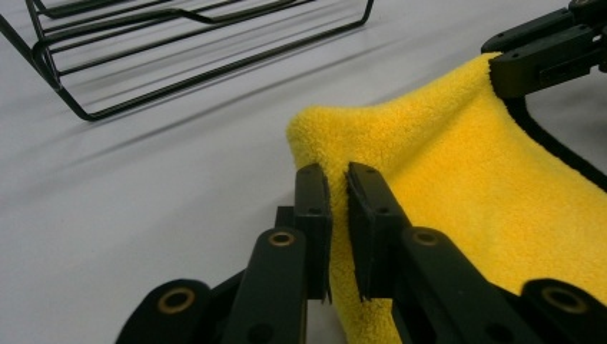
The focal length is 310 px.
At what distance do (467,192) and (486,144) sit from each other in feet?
0.122

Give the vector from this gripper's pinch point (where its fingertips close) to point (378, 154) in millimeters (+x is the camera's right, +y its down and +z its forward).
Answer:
(21, -15, 12)

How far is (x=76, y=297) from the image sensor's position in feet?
0.416

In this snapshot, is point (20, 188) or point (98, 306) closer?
point (98, 306)

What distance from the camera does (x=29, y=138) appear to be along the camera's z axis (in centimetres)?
16.5

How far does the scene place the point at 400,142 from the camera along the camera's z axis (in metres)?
0.133

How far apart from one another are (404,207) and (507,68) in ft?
0.291

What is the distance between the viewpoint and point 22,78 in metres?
0.186

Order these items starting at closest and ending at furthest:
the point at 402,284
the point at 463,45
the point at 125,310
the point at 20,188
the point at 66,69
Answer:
the point at 402,284 → the point at 125,310 → the point at 20,188 → the point at 66,69 → the point at 463,45

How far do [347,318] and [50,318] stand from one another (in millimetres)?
118

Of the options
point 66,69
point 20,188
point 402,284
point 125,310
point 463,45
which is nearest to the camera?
point 402,284

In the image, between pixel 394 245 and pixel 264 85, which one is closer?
pixel 394 245

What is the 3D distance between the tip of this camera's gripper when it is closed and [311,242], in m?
0.039

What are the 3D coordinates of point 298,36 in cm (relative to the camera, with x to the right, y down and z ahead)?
(-0.4, -9.7, 22.3)

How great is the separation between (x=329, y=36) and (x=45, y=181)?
0.636 ft

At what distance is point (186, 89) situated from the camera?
19.0 centimetres

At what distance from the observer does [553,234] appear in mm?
125

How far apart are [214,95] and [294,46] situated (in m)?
0.068

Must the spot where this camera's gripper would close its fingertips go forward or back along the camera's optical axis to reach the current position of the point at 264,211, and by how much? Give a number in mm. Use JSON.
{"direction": "forward", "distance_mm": 38}

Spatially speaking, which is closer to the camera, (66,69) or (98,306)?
(98,306)

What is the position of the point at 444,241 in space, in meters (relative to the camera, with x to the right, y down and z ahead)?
(0.030, 0.015, 0.067)

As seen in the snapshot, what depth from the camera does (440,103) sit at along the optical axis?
0.147 metres

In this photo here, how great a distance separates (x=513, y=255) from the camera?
0.117 meters

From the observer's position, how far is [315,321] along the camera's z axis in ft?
0.416

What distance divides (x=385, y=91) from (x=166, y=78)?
13.9 centimetres

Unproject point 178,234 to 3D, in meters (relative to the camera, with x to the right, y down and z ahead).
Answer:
(-0.058, 0.029, 0.143)

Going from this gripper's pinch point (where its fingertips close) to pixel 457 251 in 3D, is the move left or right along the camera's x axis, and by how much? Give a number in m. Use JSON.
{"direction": "right", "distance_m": 0.022}
